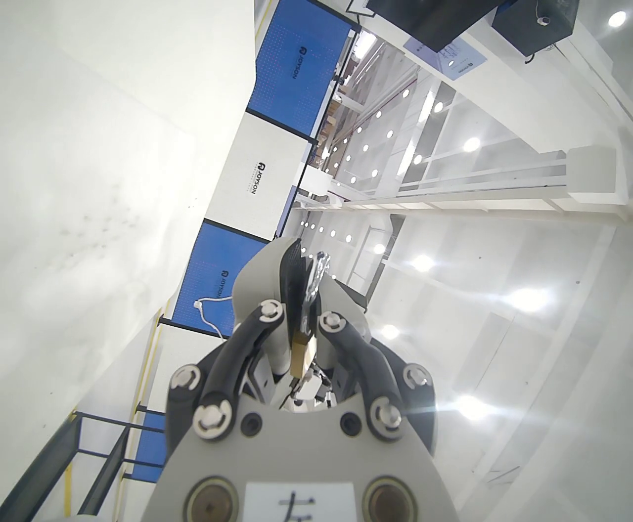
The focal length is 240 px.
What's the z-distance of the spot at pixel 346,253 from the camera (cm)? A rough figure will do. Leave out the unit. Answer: 627
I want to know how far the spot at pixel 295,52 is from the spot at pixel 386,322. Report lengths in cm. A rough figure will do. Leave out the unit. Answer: 456
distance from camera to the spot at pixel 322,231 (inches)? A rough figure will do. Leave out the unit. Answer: 287
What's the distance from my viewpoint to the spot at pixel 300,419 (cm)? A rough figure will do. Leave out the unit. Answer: 6
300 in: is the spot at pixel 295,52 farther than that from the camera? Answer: no
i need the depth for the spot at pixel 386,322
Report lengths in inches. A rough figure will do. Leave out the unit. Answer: 185
